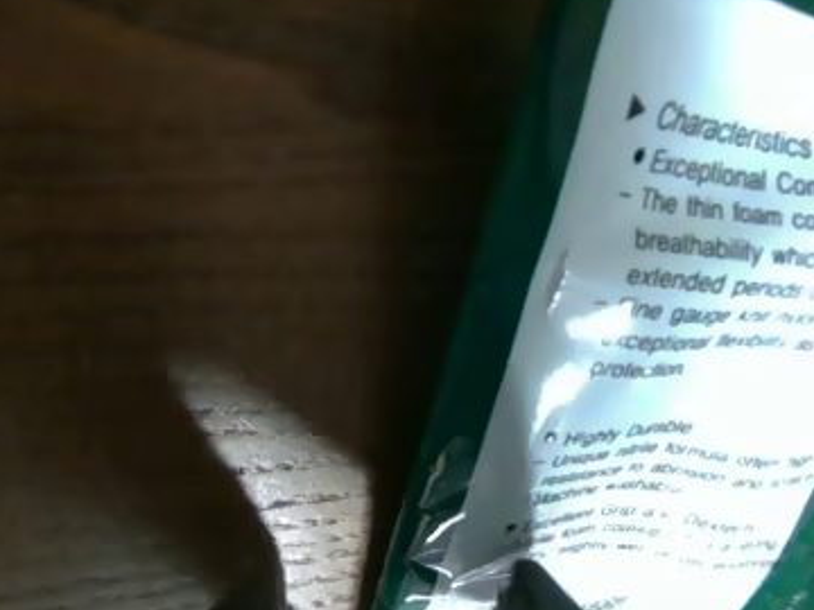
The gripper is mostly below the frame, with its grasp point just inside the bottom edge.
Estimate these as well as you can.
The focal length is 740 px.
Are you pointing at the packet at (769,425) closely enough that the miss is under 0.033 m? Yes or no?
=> No
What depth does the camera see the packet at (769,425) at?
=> Roughly 0.105 m from the viewpoint.
